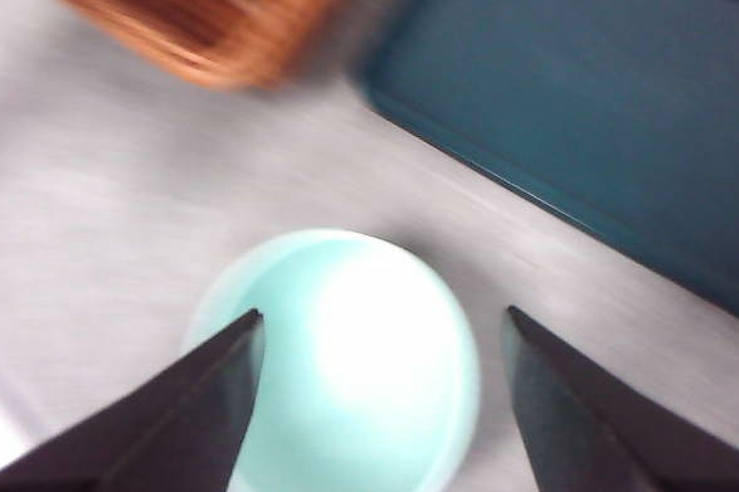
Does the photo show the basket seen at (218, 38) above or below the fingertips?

above

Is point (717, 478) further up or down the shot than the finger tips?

down

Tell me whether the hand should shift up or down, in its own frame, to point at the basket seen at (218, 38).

up

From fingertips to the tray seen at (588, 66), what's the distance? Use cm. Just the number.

23.4

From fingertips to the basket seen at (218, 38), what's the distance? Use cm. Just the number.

29.3

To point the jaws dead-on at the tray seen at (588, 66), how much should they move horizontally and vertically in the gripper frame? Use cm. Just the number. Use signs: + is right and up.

[11.1, 2.4]

